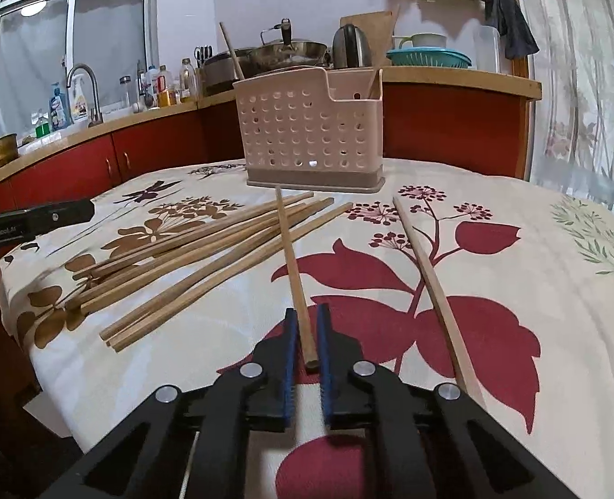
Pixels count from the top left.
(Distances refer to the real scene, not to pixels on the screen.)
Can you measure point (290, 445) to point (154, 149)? Estimated: 1044 millimetres.
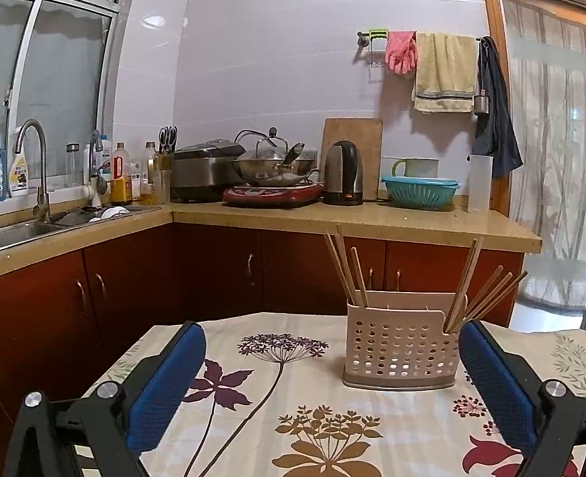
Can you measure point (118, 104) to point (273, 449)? Estimated: 1584 millimetres.
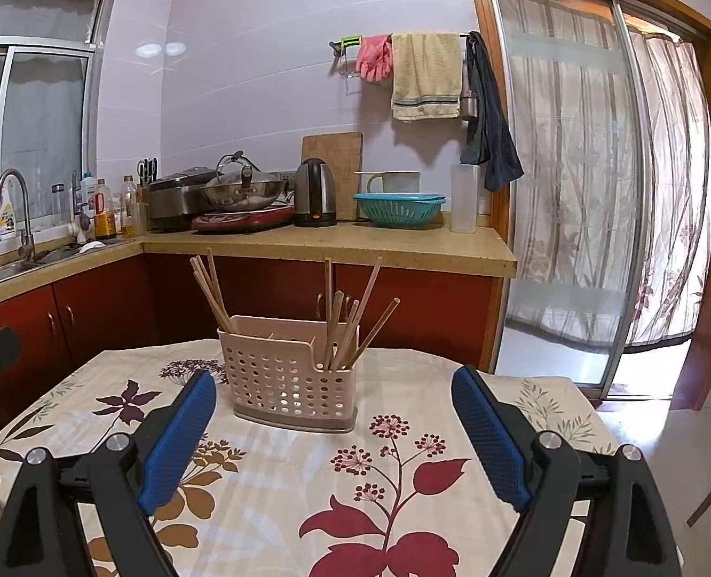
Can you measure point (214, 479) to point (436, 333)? Estimated: 558 millimetres.
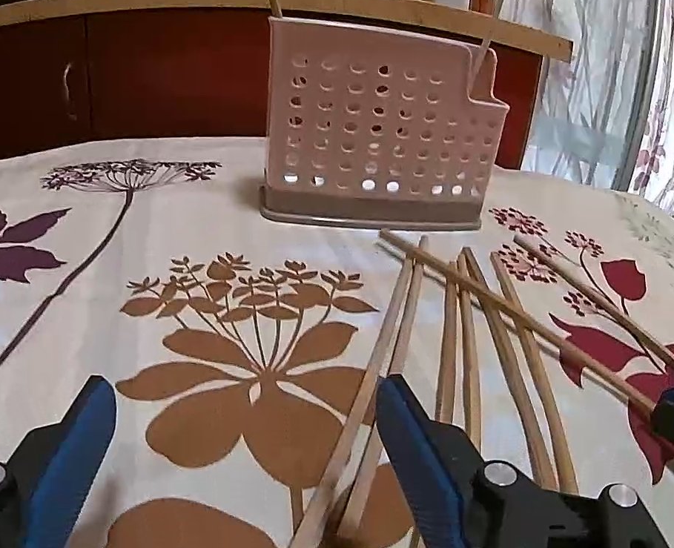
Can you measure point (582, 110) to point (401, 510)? Estimated: 1595 millimetres.
